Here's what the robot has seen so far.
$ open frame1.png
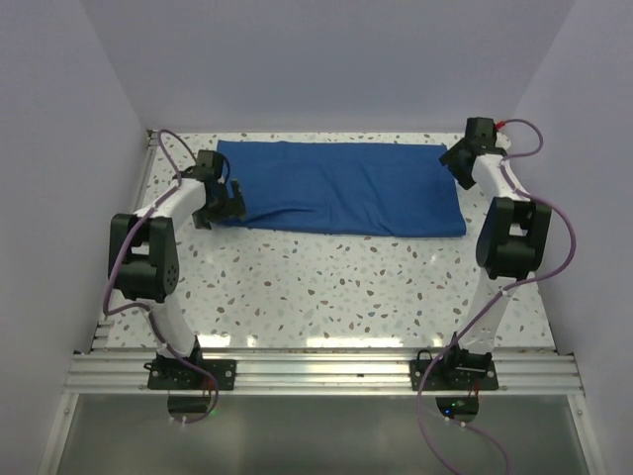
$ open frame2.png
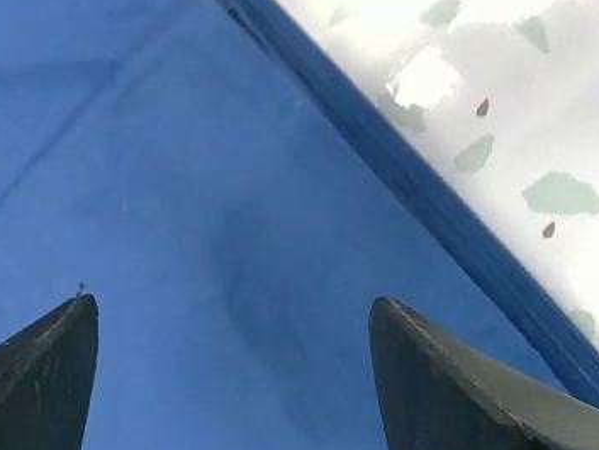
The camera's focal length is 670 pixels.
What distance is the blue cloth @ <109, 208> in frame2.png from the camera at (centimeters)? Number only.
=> 24.1
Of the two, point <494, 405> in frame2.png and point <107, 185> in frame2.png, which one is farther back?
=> point <107, 185> in frame2.png
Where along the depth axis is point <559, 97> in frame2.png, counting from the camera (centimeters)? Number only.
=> 19.8
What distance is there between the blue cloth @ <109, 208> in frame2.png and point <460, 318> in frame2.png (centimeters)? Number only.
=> 12.8
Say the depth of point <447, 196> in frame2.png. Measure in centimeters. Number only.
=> 21.1
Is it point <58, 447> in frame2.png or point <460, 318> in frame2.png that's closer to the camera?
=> point <58, 447> in frame2.png
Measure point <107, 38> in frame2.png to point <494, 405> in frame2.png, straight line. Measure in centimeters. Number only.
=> 18.5
